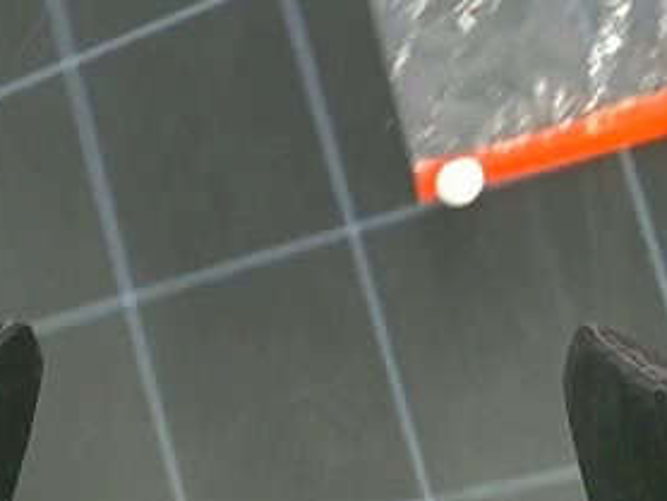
The spot at pixel (411, 442) from the spot at pixel (305, 387), distance (inches)? A rough figure will do. Number only. 2
If I'm looking through this camera, how far away is the spot at pixel (214, 145) (inches)? A rough figure will do. Number only. 15
From this vantage point, how far off is the spot at pixel (428, 183) (inches)? A rough figure will do. Number only. 14
